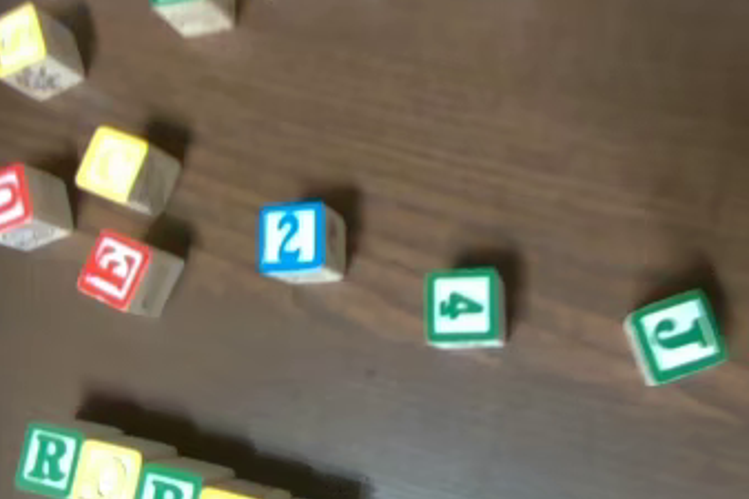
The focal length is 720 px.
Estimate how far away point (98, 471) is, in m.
0.31
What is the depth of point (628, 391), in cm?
31.0
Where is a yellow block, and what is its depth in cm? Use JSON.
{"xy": [116, 156], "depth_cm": 33.1}
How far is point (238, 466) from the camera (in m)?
0.34
